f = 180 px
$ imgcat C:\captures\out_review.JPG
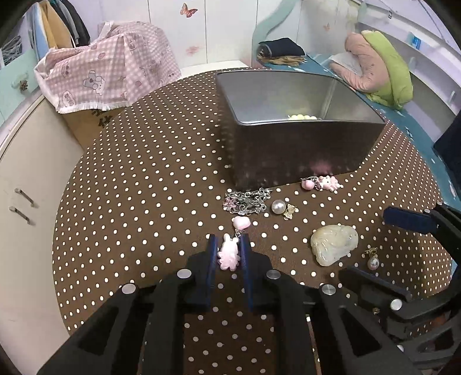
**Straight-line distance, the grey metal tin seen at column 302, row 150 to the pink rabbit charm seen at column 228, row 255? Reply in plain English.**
Best guess: 9.3 centimetres.

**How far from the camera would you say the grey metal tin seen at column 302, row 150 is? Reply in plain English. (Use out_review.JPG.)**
Roughly 12.6 centimetres from the viewpoint.

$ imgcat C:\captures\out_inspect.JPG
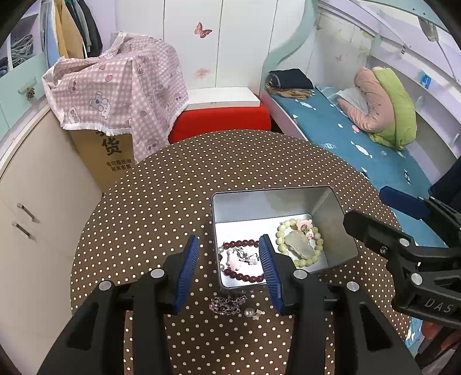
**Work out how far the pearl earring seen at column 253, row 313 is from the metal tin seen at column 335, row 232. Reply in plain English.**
About 13.5 centimetres, straight-line.

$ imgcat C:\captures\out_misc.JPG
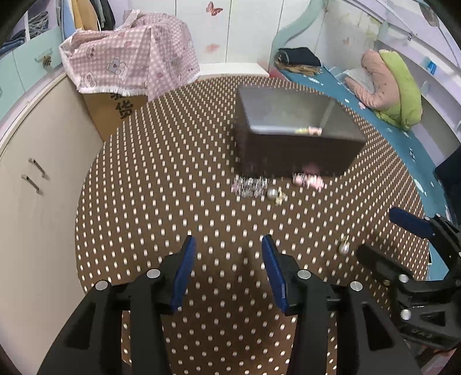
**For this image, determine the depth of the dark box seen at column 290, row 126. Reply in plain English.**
The depth is 25.9 centimetres.

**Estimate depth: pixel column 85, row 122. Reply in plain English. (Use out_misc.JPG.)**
68.8 centimetres.

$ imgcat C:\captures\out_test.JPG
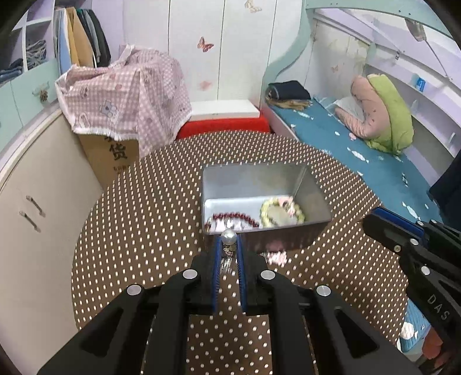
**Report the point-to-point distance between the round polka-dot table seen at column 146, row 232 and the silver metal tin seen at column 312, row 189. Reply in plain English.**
Approximately 23.8 centimetres.

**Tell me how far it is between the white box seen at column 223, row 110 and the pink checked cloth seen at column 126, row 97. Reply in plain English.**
Best guess: 83.0 centimetres.

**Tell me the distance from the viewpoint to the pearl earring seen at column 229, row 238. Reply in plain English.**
About 12.6 centimetres from the camera.

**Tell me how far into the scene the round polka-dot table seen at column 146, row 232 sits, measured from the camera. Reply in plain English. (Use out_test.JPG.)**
Looks like 23.6 centimetres.

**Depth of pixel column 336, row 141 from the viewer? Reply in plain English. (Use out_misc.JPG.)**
Approximately 16.2 centimetres.

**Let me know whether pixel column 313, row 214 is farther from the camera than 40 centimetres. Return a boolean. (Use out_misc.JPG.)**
false

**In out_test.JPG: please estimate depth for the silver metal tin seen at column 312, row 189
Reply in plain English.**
Depth: 22.6 centimetres.

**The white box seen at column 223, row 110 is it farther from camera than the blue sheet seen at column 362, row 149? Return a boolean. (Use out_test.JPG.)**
true

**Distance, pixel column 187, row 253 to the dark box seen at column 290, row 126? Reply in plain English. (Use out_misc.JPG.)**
Roughly 24.0 centimetres in a straight line.

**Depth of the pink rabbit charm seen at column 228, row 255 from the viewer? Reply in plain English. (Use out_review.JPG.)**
Approximately 12.1 centimetres.

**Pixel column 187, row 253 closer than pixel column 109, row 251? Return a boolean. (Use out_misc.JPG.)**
true

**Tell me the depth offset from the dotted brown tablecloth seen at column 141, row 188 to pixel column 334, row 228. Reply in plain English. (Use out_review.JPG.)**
Around -3.7 centimetres, I think.

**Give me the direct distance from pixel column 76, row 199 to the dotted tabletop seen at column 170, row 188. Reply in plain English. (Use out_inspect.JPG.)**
Around 82.7 centimetres.

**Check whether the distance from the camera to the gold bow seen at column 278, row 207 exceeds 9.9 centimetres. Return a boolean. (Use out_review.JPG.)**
true

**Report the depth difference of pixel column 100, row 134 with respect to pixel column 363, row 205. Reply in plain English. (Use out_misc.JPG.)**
65.0 centimetres more distance.

